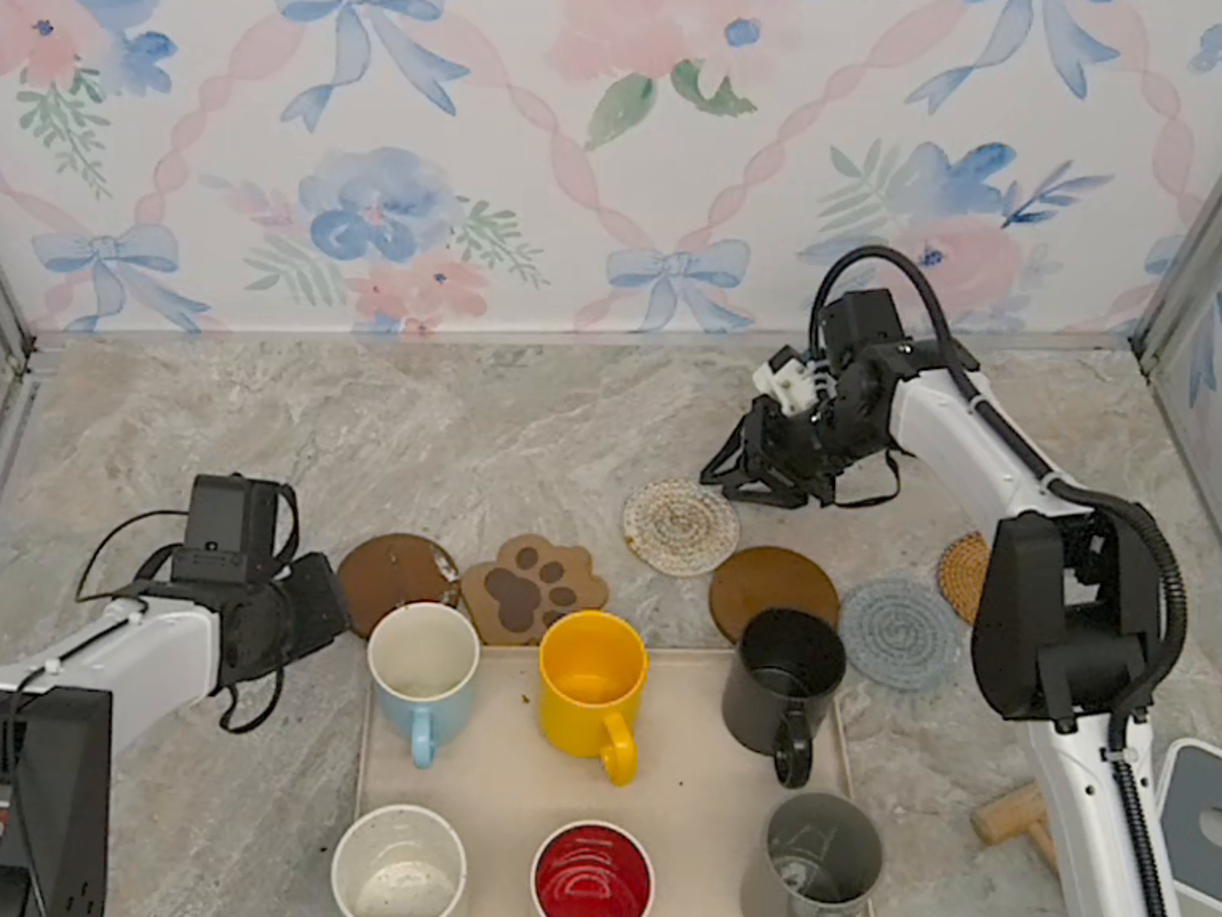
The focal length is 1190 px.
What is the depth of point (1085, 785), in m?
0.699
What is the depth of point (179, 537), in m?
1.075
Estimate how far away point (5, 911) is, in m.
0.471
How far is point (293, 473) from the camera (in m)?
1.125
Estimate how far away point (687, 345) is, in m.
1.230
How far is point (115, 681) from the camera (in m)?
0.562
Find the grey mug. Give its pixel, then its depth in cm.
(812, 860), 87.2 cm
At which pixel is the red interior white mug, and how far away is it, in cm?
(593, 882), 86.6 cm
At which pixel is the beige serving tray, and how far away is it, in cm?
(507, 775), 94.0 cm
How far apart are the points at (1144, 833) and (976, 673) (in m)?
0.129
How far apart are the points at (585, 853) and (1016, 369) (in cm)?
70.3
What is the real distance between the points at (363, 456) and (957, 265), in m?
0.623
